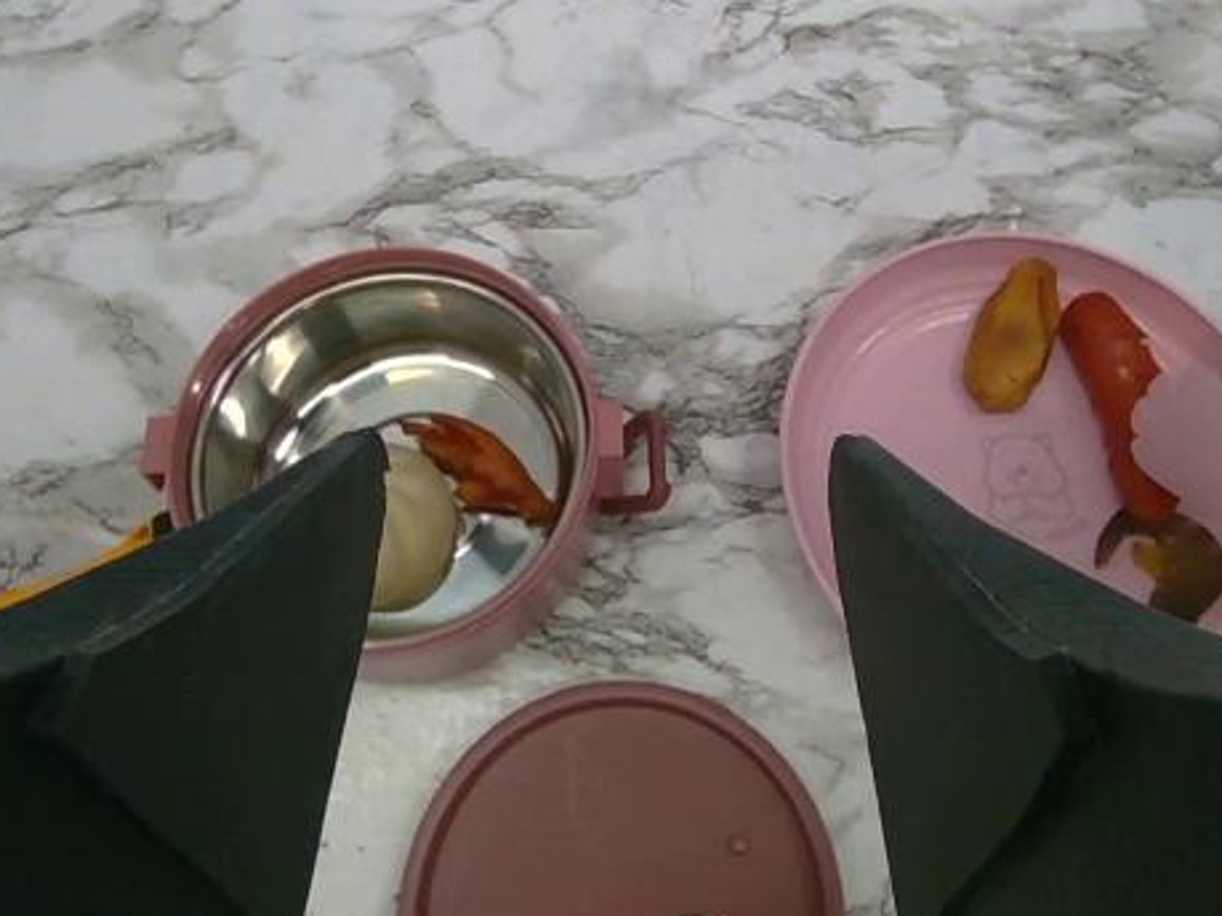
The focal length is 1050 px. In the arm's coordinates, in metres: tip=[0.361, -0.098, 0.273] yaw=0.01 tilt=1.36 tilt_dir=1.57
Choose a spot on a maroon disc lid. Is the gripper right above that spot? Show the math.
Maroon disc lid: at (618, 818)
Where the gripper would land: (617, 712)
Gap right in the image ~ 0.001 m
Gap up in the image ~ -0.035 m
Image right, in the arm's axes = (cos(yaw), sin(yaw)) = (cos(0.01), sin(0.01)) = (1.000, 0.010)
Image up, in the arm's axes = (-sin(yaw), cos(yaw)) = (-0.010, 1.000)
Move = gap right * image right + gap up * image up = 0.001 * (1.000, 0.010) + (-0.035) * (-0.010, 1.000) = (0.001, -0.035) m
Target = tip + move = (0.361, -0.098) + (0.001, -0.035) = (0.362, -0.133) m
Length of the move = sqrt(0.001**2 + (-0.035)**2) = 0.035 m
Lined up (within 0.02 m)? 0.035 >= 0.02, so no
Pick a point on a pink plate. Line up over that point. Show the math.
Pink plate: at (877, 374)
Where the gripper would land: (617, 712)
Gap right in the image ~ 0.105 m
Gap up in the image ~ 0.133 m
Image right, in the arm's axes = (cos(yaw), sin(yaw)) = (cos(0.01), sin(0.01)) = (1.000, 0.010)
Image up, in the arm's axes = (-sin(yaw), cos(yaw)) = (-0.010, 1.000)
Move = gap right * image right + gap up * image up = 0.105 * (1.000, 0.010) + 0.133 * (-0.010, 1.000) = (0.104, 0.134) m
Target = tip + move = (0.361, -0.098) + (0.104, 0.134) = (0.465, 0.036) m
Length of the move = sqrt(0.104**2 + 0.134**2) = 0.170 m
Lined up before the move (within 0.02 m)? 0.170 >= 0.02, so no
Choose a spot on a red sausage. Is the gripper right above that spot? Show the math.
Red sausage: at (1103, 339)
Where the gripper would land: (617, 712)
Gap right in the image ~ 0.193 m
Gap up in the image ~ 0.138 m
Image right, in the arm's axes = (cos(yaw), sin(yaw)) = (cos(0.01), sin(0.01)) = (1.000, 0.010)
Image up, in the arm's axes = (-sin(yaw), cos(yaw)) = (-0.010, 1.000)
Move = gap right * image right + gap up * image up = 0.193 * (1.000, 0.010) + 0.138 * (-0.010, 1.000) = (0.192, 0.140) m
Target = tip + move = (0.361, -0.098) + (0.192, 0.140) = (0.553, 0.042) m
Length of the move = sqrt(0.192**2 + 0.140**2) = 0.238 m
Lined up (within 0.02 m)? 0.238 >= 0.02, so no
